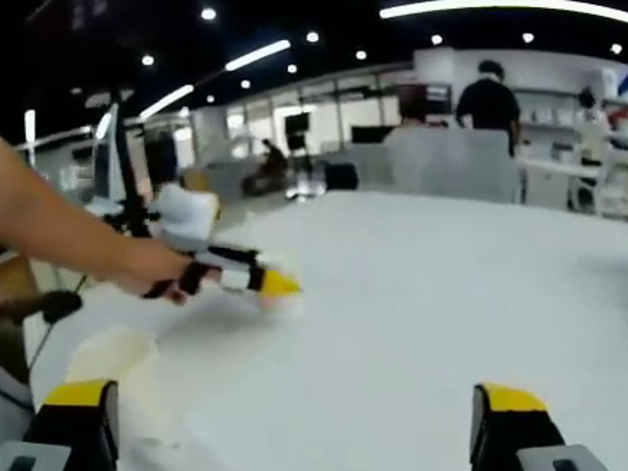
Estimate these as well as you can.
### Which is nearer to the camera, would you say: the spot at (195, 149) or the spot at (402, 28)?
the spot at (402, 28)

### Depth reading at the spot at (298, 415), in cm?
approximately 24 cm

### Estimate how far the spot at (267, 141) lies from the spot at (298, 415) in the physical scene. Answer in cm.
approximately 608 cm

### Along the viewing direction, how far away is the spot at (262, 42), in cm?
approximately 405 cm

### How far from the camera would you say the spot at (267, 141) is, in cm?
approximately 589 cm

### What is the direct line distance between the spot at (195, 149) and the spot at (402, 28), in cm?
approximately 439 cm

